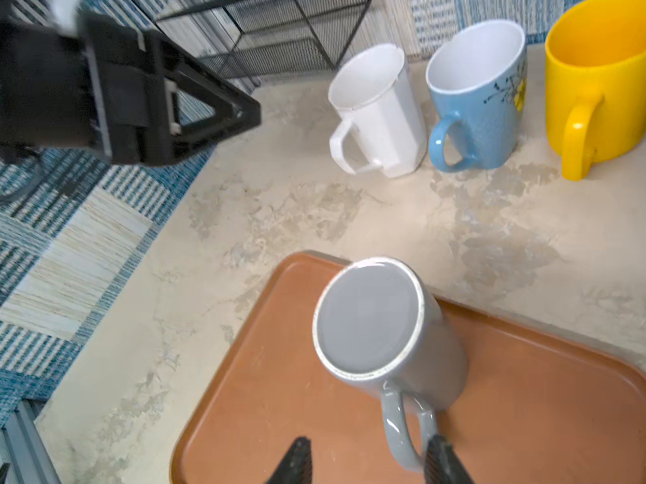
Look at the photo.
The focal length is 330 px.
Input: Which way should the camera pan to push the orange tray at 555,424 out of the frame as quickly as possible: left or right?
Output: left
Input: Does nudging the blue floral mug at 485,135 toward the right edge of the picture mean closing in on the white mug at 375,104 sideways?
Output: no
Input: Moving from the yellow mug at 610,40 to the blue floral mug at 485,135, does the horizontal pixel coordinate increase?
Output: no
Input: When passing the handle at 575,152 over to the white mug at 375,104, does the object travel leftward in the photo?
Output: yes
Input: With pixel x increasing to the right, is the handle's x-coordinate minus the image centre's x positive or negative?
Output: positive
